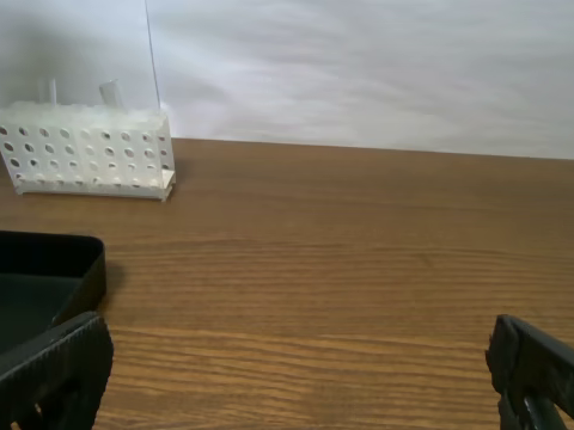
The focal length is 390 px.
> Moving forward 10 cm along where it's aimed, does the hand stay short of the tray seen at 1,299?
yes
> Does the tray seen at 1,299 sit on the left-hand side of the gripper in this picture?
yes
